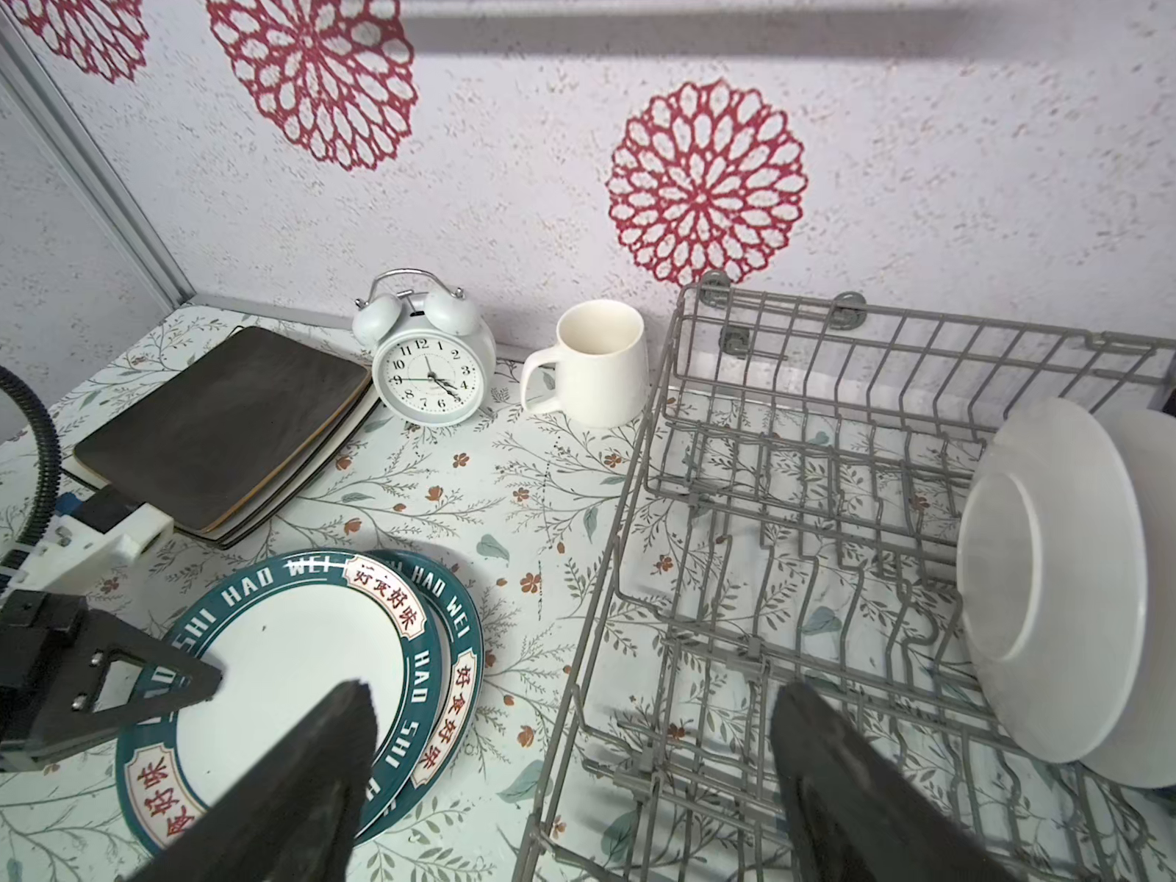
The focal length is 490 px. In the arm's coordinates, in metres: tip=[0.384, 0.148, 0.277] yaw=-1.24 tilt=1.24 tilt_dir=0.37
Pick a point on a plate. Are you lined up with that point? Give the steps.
Plate: pixel (1052, 567)
Going straight down, the gripper lands at: (617, 874)
Error right in the image ≈ 0.222 m
Error up in the image ≈ 0.099 m
Image right, in the arm's axes = (cos(yaw), sin(yaw)) = (cos(-1.24), sin(-1.24)) = (0.325, -0.946)
Image up, in the arm's axes = (-sin(yaw), cos(yaw)) = (0.946, 0.325)
Move = error right × image right + error up × image up = 0.222 × (0.325, -0.946) + 0.099 × (0.946, 0.325) = (0.166, -0.178) m
Goal = tip + move = (0.384, 0.148) + (0.166, -0.178) = (0.550, -0.030) m
Distance to move = √(0.166² + (-0.178)²) = 0.243 m
Lined up (within 0.02 m)? 0.243 ≥ 0.02, so no
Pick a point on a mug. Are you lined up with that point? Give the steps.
Mug: pixel (602, 369)
Going straight down, the gripper lands at: (617, 874)
Error right in the image ≈ 0.005 m (measured in the arm's xy plane; from this camera angle, the point appears left of the landing spot)
Error up in the image ≈ 0.312 m
Image right, in the arm's axes = (cos(yaw), sin(yaw)) = (cos(-1.24), sin(-1.24)) = (0.325, -0.946)
Image up, in the arm's axes = (-sin(yaw), cos(yaw)) = (0.946, 0.325)
Move = error right × image right + error up × image up = 0.005 × (0.325, -0.946) + 0.312 × (0.946, 0.325) = (0.297, 0.097) m
Goal = tip + move = (0.384, 0.148) + (0.297, 0.097) = (0.681, 0.245) m
Distance to move = √(0.297² + 0.097²) = 0.312 m
Lined up (within 0.02 m)? 0.312 ≥ 0.02, so no
